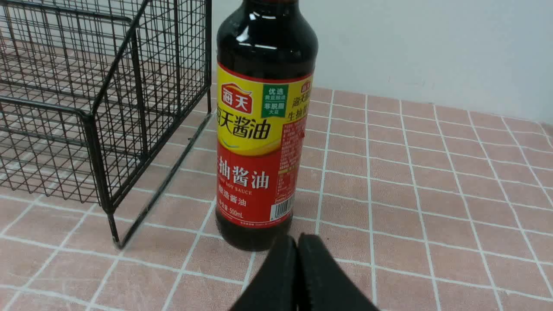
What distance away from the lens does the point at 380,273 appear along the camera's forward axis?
0.326 metres

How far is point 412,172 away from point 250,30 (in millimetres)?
301

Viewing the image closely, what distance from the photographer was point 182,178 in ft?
1.302

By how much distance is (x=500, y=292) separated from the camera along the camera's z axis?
0.325 meters

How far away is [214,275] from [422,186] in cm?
25.0

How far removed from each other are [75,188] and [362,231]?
26.9 cm

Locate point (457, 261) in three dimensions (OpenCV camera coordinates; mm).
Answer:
(153, 87, 348)

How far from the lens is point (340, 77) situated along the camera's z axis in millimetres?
601

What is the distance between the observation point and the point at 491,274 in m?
0.339

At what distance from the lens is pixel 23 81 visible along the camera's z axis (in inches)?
20.20

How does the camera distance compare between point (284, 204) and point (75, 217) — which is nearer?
point (284, 204)

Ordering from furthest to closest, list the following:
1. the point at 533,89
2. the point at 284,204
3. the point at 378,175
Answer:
the point at 533,89, the point at 378,175, the point at 284,204

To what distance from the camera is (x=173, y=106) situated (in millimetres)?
422

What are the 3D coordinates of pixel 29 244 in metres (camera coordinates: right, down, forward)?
(-0.201, 0.065, 0.310)

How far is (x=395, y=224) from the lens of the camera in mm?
377

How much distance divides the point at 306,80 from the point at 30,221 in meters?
0.263

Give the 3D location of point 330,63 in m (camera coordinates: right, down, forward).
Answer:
(0.068, -0.149, 0.589)

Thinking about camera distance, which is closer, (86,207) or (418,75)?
(86,207)

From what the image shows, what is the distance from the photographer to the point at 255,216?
296 mm

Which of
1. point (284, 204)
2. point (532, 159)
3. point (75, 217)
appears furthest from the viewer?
point (532, 159)

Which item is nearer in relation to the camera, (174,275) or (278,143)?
(278,143)

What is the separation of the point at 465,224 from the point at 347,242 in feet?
0.424

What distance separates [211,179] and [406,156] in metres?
0.237
